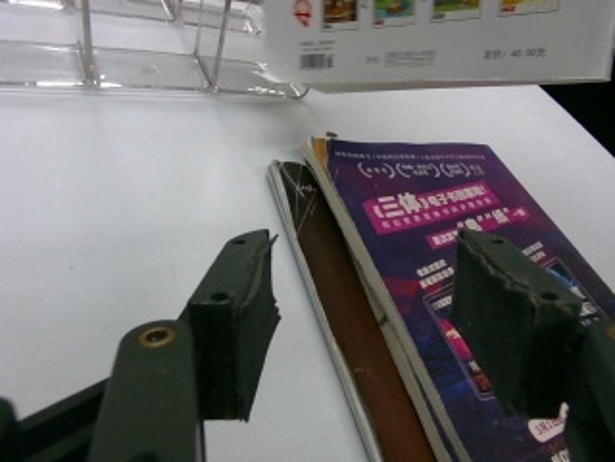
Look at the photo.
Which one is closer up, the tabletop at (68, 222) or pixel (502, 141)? tabletop at (68, 222)
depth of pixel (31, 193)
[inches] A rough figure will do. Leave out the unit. 8
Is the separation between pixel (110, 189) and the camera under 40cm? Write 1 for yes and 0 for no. 1
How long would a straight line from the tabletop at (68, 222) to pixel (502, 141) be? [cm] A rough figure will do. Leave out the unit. 40
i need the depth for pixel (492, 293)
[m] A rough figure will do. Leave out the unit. 0.08
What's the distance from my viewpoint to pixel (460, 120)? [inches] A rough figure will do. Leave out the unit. 17
